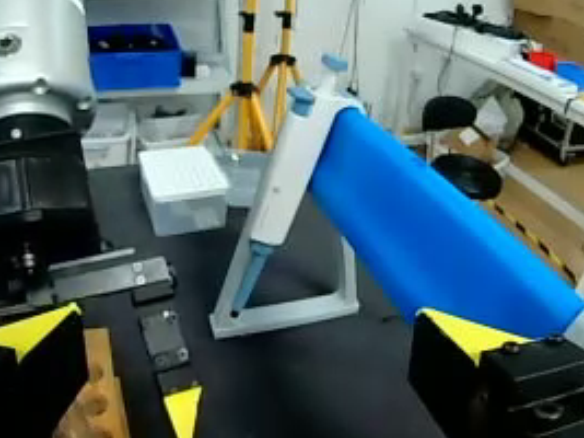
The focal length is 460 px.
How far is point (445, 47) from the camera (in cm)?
215.6
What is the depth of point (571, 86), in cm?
156.2
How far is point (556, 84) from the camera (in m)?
1.575
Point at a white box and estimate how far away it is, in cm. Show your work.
Pixel: (182, 178)
Opposite edges: (143, 195), (225, 183)
Span in the image = √((225 − 143)² + (195 − 183)²) = 83 px
Actual span ≈ 11.0 cm
Depth = focal length × actual span / span in the image = 460 × 11.0 / 83 = 61.0 cm
